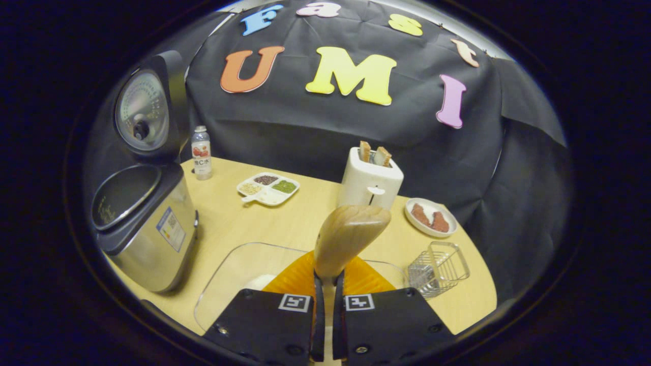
the wooden spoon located at <348, 237> z distance from camera: 3.0 inches.
point <380, 293> depth value: 2.5 inches.
point <284, 184> range from camera: 19.5 inches.
point <254, 114> camera range: 23.5 inches.
